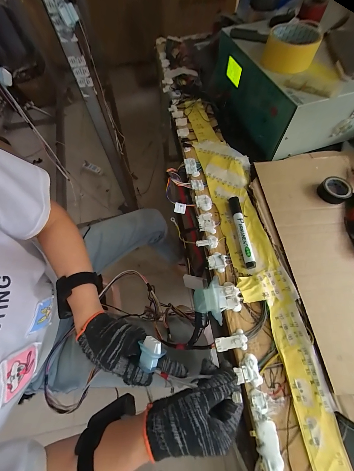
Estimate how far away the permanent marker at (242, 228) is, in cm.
33.9
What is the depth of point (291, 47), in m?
0.343
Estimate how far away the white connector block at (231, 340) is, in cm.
26.9
